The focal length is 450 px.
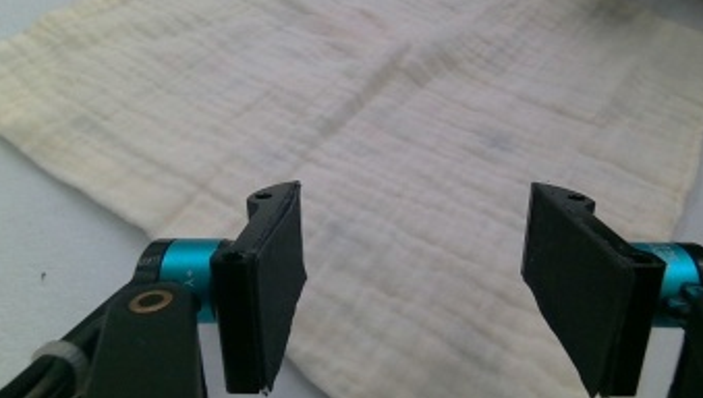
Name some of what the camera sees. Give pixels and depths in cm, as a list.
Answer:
- cloth [399, 110]: 20.6 cm

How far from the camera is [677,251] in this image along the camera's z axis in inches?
2.93

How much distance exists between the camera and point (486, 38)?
24.6 centimetres

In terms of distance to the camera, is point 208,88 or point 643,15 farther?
point 643,15

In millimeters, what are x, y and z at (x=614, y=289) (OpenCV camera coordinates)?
(41, 14, 68)

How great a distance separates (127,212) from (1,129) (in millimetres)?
71

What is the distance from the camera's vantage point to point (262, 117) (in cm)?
19.8

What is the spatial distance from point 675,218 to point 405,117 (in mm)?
121

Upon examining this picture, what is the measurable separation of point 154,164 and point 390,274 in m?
0.102

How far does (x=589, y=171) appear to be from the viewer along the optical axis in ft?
0.628

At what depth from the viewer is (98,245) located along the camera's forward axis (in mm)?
156

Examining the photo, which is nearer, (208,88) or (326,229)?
(326,229)

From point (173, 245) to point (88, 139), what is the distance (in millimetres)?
129

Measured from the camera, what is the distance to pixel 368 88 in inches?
8.42

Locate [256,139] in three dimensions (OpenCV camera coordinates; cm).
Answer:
(-3.9, -2.5, 18.9)

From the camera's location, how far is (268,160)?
0.601ft

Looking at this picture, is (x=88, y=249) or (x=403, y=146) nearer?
(x=88, y=249)

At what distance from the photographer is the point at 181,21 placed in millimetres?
237
